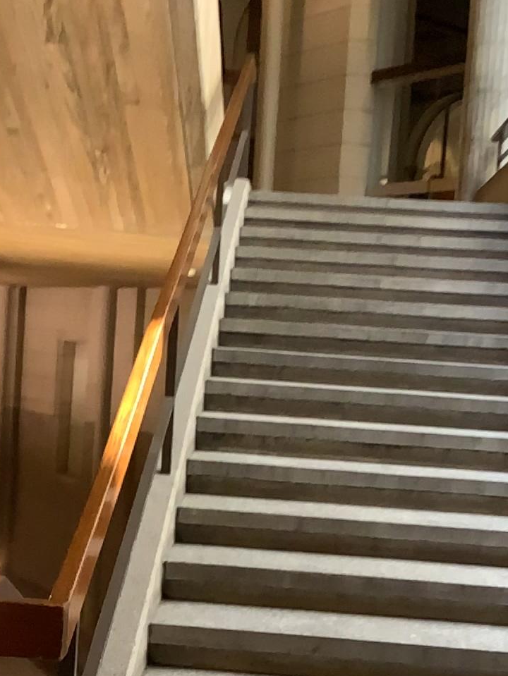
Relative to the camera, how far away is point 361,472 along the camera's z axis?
473cm

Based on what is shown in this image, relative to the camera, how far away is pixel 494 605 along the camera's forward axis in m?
4.00

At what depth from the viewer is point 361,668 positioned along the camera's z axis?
370 centimetres

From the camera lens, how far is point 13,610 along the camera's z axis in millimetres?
2521

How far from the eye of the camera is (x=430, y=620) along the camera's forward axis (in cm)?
392

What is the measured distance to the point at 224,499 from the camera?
4514mm

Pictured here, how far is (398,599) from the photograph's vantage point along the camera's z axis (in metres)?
3.99

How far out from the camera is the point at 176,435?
4.20 meters
